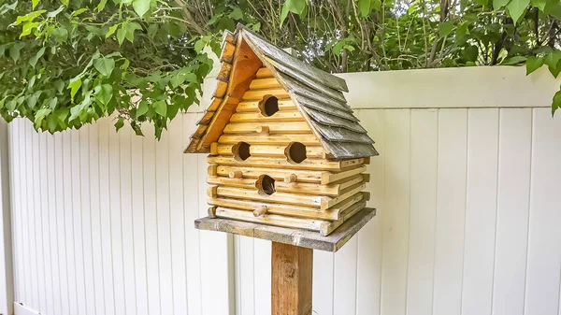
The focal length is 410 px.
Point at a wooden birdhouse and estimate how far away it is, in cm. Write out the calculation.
Position in the image: (280, 141)
Edges: (224, 35), (329, 233)
Span in the image = √((329 - 224)² + (233 - 35)²) = 224 px
Physical span ≈ 50.0 cm
Depth = focal length · physical span / span in the image = 410 · 50.0 / 224 = 91.5 cm
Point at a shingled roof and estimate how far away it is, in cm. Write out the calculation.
Position in the image: (297, 86)
Edges: (219, 73), (372, 140)
Span in the image = √((372 - 219)² + (140 - 73)²) = 167 px
Physical span ≈ 36.3 cm
Depth = focal length · physical span / span in the image = 410 · 36.3 / 167 = 89.1 cm
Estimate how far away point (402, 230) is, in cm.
117.5
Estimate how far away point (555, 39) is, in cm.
112.6
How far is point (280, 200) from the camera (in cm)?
89.8
